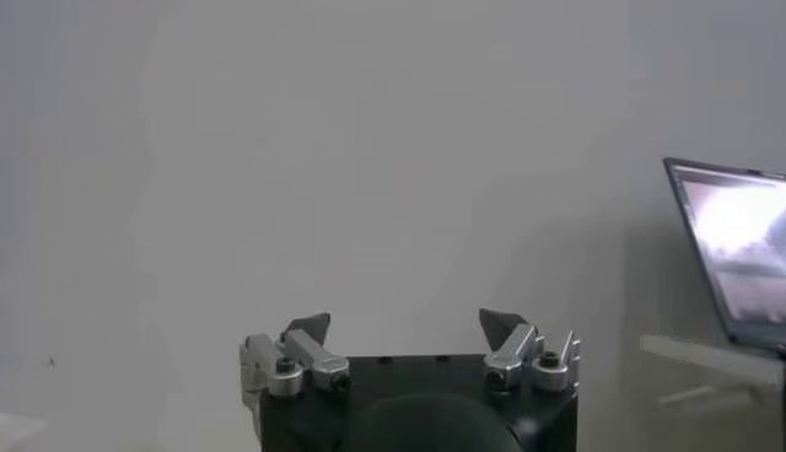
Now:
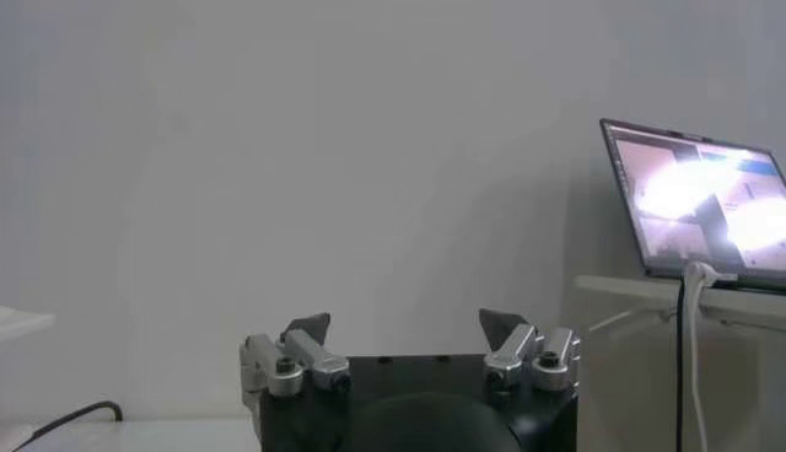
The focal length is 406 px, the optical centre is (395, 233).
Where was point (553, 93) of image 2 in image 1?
[607, 129]
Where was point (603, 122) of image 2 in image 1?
[667, 161]
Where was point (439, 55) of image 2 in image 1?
[482, 92]
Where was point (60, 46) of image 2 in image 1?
[105, 93]
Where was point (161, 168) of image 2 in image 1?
[194, 213]
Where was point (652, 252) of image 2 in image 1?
[735, 314]
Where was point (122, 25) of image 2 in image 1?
[163, 70]
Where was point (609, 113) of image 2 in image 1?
[672, 149]
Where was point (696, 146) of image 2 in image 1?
[778, 186]
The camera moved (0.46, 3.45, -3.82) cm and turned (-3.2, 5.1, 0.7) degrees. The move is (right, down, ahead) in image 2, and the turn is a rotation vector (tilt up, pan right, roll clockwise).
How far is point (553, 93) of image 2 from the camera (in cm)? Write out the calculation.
In image 1: (607, 129)
Lens distortion: small
Without the rotation = (607, 129) rotated by (3.2, -5.1, -0.7) degrees = (564, 107)
Parallax in y = 107 − 93 = 14 px
Pixels from centre = 107 − 233 = -126 px
Depth = (focal length × move down − pixels from centre × move ahead) / parallax = (406 × 3.45 − (-126) × (-3.82)) / 14 = (1400.7 − 481.32) / 14 = 919.38 / 14 = 65.7 cm
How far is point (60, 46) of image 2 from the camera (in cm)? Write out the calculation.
In image 1: (105, 93)
Lens distortion: small
Without the rotation = (105, 93) rotated by (3.2, -5.1, -0.7) degrees = (37, 60)
Parallax in x = 37 − 60 = -23 px
Pixels from centre = 37 − 395 = -358 px
Depth = (focal length × move right − pixels from centre × move ahead) / parallax = (406 × 0.46 − (-358) × (-3.82)) / (-23) = (186.76 − 1367.56) / (-23) = -1180.8 / (-23) = 51.3 cm
